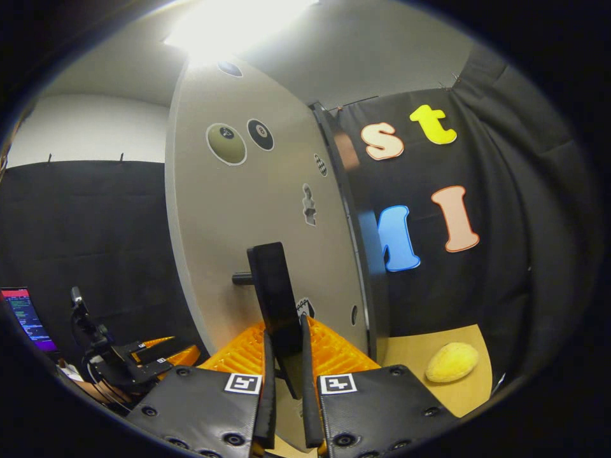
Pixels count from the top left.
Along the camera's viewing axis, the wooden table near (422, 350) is 20.0 inches out.
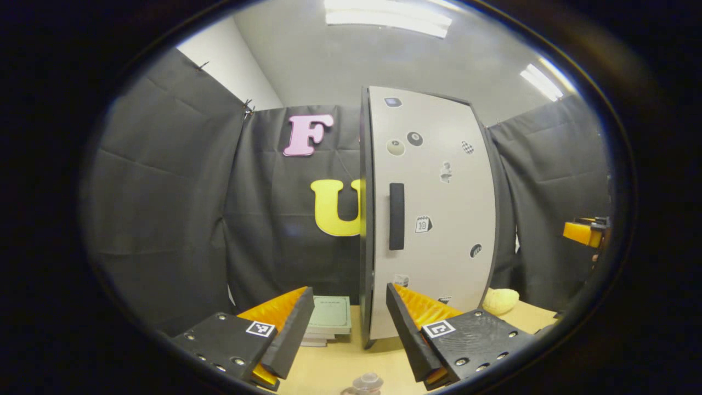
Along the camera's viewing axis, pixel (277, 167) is 41.0 inches out.
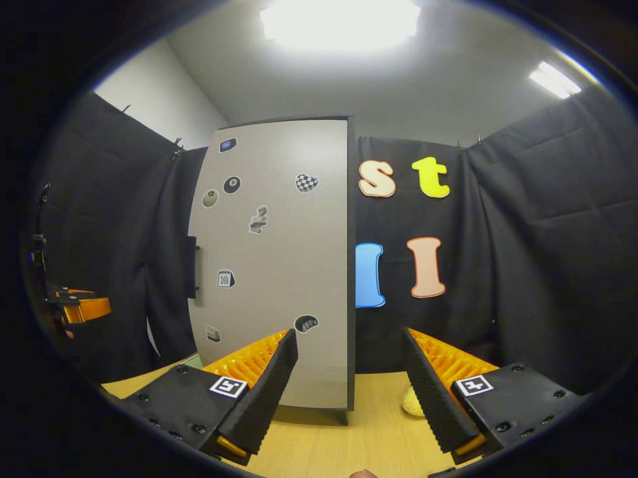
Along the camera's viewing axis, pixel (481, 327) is 25.3 inches out.
